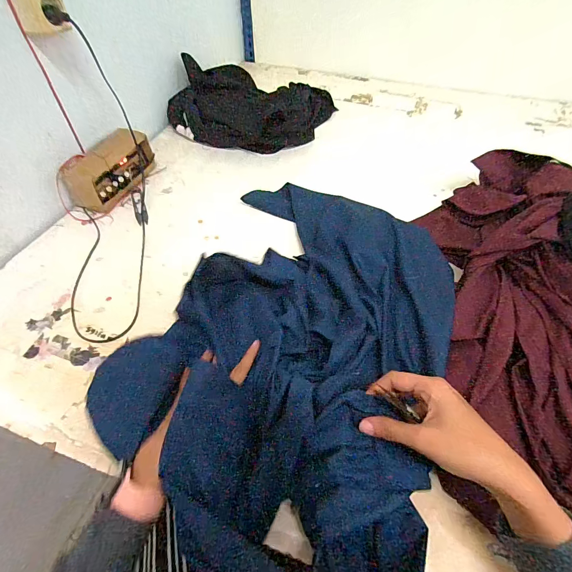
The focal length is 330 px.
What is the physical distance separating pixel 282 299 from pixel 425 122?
2.385ft

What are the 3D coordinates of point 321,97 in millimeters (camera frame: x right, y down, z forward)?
(95, -508, 890)

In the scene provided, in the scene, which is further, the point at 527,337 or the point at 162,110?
the point at 162,110

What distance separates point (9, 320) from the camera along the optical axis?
497mm

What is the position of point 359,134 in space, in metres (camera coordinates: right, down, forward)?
(0.190, -0.390, 0.850)

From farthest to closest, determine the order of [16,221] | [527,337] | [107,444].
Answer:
[16,221] > [527,337] > [107,444]

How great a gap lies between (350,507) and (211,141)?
783 millimetres

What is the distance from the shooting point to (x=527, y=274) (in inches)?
18.44

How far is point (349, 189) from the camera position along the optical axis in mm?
730

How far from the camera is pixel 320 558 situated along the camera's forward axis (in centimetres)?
30.9

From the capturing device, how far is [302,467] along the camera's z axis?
1.140ft

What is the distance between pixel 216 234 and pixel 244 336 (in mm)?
258

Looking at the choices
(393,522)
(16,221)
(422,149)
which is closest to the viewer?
(393,522)

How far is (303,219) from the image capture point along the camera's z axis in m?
0.625

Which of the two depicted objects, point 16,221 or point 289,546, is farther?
point 16,221

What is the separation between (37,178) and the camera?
0.581 m

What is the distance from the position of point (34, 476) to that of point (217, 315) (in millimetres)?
728

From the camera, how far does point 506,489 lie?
10.39 inches

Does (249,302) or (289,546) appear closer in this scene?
(289,546)

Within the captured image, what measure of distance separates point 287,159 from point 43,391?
654 mm

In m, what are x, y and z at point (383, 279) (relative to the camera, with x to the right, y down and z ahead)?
(0.154, -0.011, 0.522)

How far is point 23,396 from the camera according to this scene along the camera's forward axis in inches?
17.19

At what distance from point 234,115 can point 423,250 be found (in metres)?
0.581
